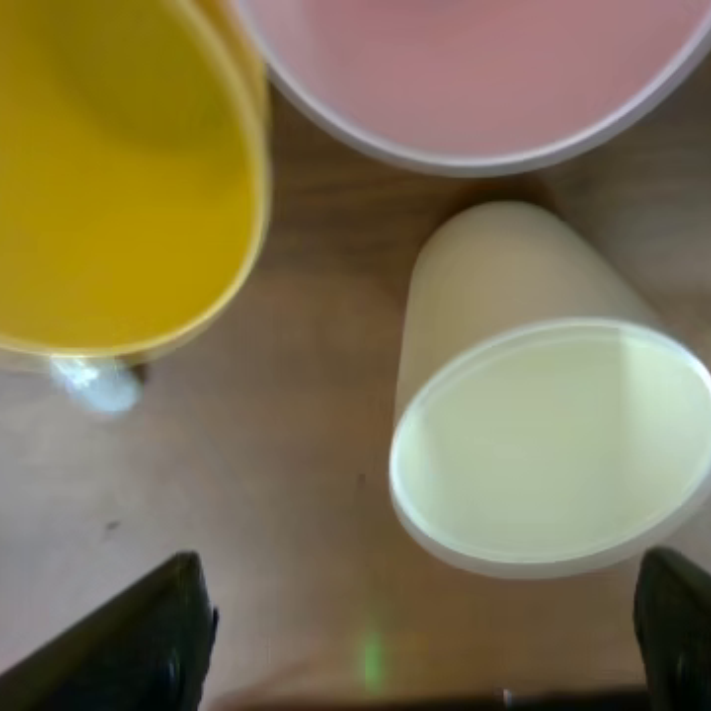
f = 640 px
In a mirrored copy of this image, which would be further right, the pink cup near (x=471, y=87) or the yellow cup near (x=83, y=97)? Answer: The yellow cup
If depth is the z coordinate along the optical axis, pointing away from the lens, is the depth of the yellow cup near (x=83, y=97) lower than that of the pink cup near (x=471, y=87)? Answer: No
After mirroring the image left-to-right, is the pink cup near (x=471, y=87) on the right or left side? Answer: Left
